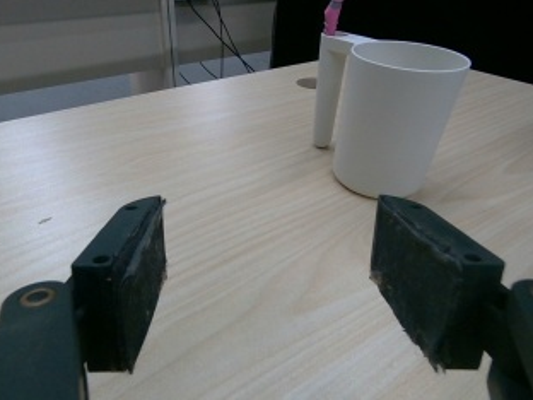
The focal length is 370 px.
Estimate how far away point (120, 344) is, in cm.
7.2
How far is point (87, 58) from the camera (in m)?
1.533
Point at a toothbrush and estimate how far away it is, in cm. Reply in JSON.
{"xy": [332, 11], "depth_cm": 28.4}
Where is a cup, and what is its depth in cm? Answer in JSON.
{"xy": [402, 81], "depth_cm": 22.3}
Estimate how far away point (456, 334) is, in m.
0.072
